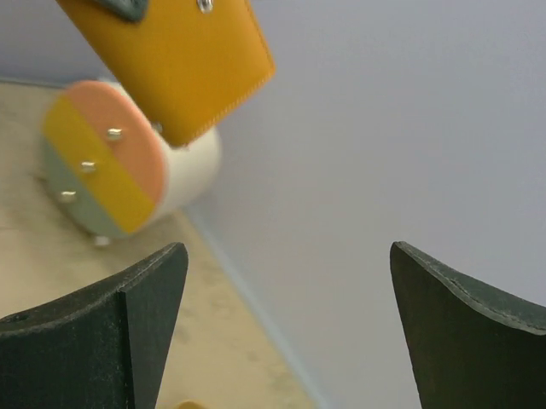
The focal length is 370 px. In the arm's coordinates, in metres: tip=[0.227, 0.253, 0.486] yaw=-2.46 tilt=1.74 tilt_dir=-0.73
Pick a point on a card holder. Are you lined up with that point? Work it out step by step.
Card holder: pixel (185, 57)
Where the gripper would land if lowered straight down: below the image
Gap right in the image ≈ -0.073 m
Gap up in the image ≈ 0.073 m
Image right, in the arm's axes = (cos(yaw), sin(yaw)) = (cos(-2.46), sin(-2.46)) = (-0.777, -0.630)
Image up, in the arm's axes = (-sin(yaw), cos(yaw)) = (0.630, -0.777)
Move = gap right × image right + gap up × image up = -0.073 × (-0.777, -0.630) + 0.073 × (0.630, -0.777) = (0.103, -0.011) m
Goal = tip + move = (0.227, 0.253) + (0.103, -0.011) = (0.330, 0.242) m
Distance to move = √(0.103² + (-0.011)²) = 0.104 m
Lined up (within 0.02 m)? 0.104 ≥ 0.02, so no
